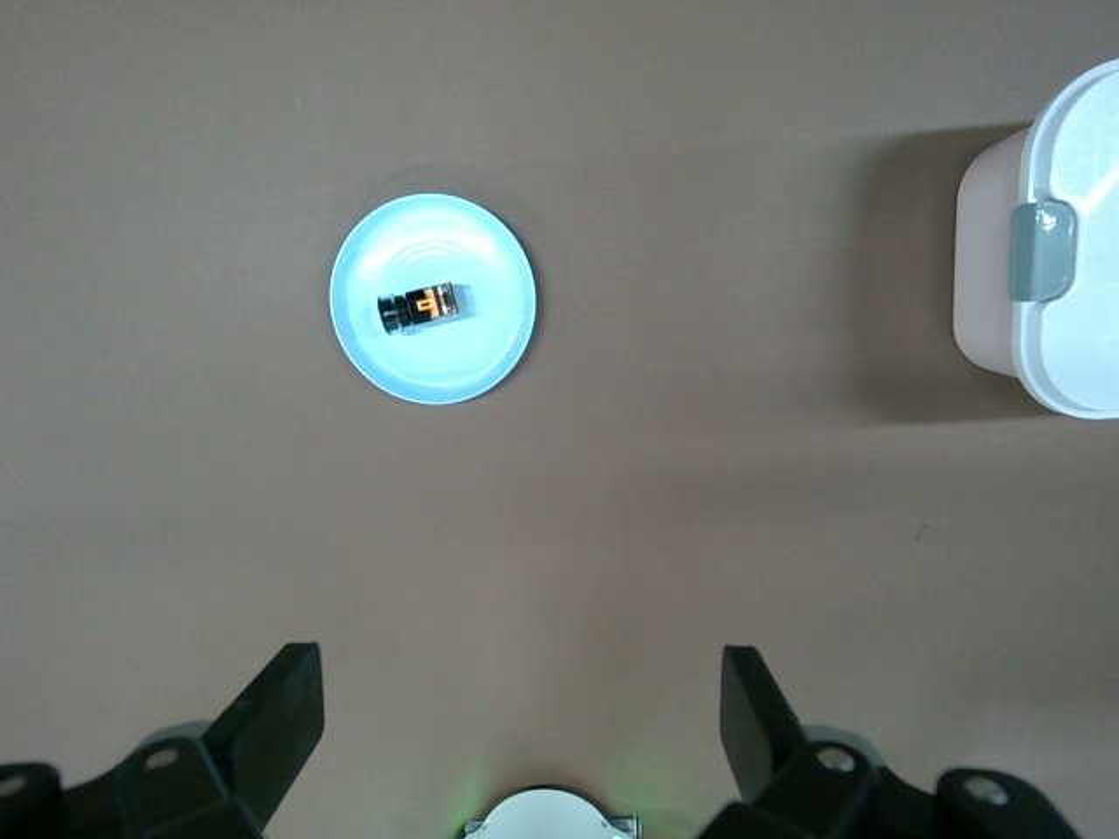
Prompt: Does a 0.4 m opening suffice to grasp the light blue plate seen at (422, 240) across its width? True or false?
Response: True.

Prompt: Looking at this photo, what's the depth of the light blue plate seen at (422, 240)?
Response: 0.603 m.

